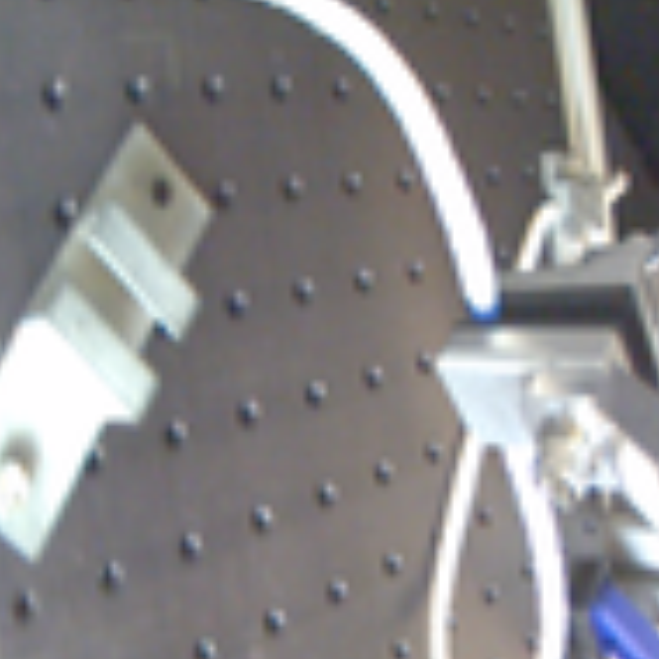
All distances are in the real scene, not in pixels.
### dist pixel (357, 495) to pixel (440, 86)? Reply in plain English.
The direct distance between pixel (357, 495) and pixel (440, 86) works out to 12.6 cm.

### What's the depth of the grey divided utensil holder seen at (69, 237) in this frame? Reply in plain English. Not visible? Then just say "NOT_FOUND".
NOT_FOUND

